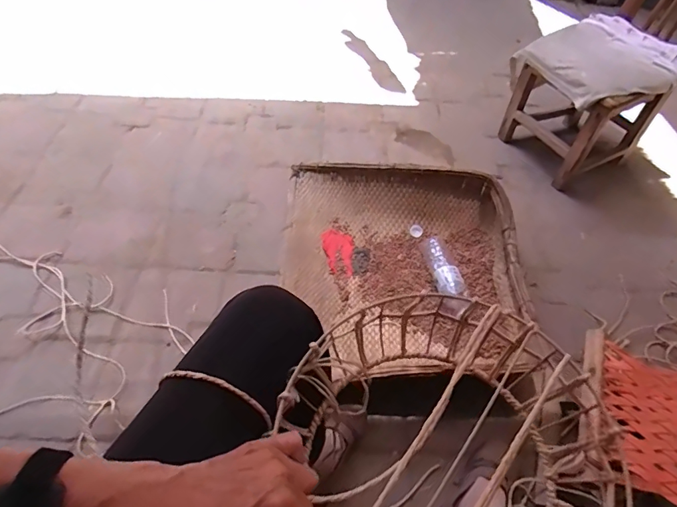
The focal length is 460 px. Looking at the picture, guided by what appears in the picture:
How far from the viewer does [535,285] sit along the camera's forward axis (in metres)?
1.15

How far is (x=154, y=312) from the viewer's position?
40.31 inches

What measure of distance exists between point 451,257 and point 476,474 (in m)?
0.54

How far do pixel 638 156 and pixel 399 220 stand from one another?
2.974ft

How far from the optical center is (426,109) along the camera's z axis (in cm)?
166.1

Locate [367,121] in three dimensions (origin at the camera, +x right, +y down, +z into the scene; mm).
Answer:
(100, -465, 1605)

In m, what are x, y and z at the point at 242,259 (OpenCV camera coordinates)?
(-0.242, 0.014, 1.152)

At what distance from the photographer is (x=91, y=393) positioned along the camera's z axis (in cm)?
89.1

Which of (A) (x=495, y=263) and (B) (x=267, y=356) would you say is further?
(A) (x=495, y=263)

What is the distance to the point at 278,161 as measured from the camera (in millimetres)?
1403

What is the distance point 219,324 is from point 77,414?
58.6 centimetres

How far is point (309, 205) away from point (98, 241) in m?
0.54

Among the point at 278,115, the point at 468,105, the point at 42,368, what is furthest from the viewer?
the point at 468,105

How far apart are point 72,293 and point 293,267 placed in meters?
0.51

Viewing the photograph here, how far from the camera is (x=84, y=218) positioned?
4.034 feet

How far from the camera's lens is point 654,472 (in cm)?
70.4

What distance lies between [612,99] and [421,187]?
53.9 cm

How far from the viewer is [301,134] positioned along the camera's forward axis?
1.50 m

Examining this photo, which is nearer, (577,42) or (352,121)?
(577,42)

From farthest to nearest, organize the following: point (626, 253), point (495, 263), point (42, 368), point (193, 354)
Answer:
point (626, 253) → point (495, 263) → point (42, 368) → point (193, 354)

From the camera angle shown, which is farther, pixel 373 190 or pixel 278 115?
pixel 278 115

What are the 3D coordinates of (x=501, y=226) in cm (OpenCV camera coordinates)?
(40.7, -6.7, 114.0)

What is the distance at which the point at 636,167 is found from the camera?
59.31 inches
